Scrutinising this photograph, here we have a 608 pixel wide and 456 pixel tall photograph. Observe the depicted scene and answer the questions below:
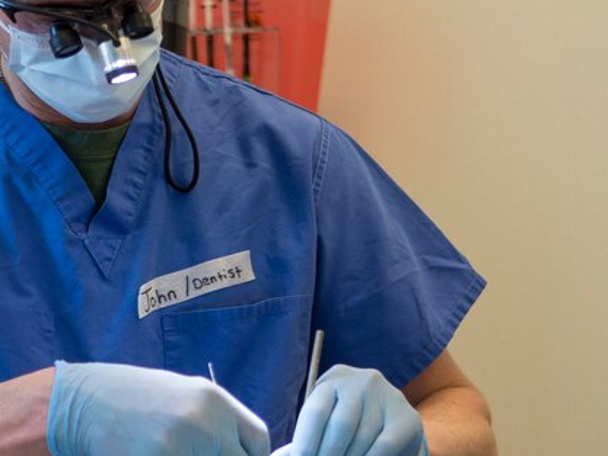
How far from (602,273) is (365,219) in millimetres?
937

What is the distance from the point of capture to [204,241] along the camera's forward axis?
1.56 meters

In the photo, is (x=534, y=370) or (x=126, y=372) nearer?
(x=126, y=372)

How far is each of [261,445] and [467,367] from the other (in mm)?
1336

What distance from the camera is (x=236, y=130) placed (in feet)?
5.47

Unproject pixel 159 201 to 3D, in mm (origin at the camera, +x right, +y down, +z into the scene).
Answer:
(-163, -30, 1561)

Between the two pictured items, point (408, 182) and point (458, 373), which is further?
point (408, 182)

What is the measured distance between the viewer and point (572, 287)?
2494 millimetres

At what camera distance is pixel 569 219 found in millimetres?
2501

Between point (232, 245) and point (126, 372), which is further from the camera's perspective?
point (232, 245)

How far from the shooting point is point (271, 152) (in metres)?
1.66

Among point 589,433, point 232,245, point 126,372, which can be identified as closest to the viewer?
point 126,372

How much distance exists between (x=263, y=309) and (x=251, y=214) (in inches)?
4.5

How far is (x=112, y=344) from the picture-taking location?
1477mm

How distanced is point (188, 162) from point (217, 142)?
5 cm

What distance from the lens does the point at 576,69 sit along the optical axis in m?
2.51

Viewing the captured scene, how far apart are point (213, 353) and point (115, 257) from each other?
0.15 meters

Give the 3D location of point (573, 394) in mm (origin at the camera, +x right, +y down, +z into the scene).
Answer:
(464, 288, 2474)

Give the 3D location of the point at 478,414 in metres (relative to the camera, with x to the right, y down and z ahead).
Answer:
(0.20, 0.21, 1.62)

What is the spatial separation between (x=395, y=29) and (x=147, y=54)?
50.6 inches

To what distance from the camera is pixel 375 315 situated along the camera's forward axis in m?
1.62

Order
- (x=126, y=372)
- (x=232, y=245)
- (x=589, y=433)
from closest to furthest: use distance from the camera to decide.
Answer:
1. (x=126, y=372)
2. (x=232, y=245)
3. (x=589, y=433)

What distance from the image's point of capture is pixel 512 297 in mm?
2539
